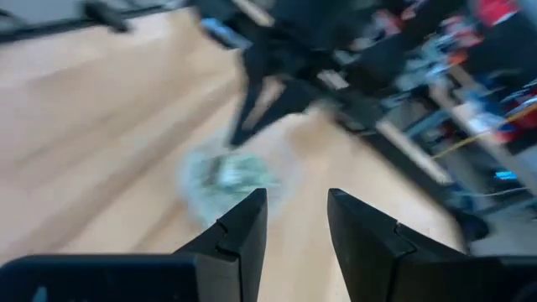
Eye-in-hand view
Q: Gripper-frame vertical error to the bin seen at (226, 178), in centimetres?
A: down: 8.1
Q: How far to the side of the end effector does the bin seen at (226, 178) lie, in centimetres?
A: left: 6.0
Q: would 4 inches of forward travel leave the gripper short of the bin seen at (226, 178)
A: Yes.
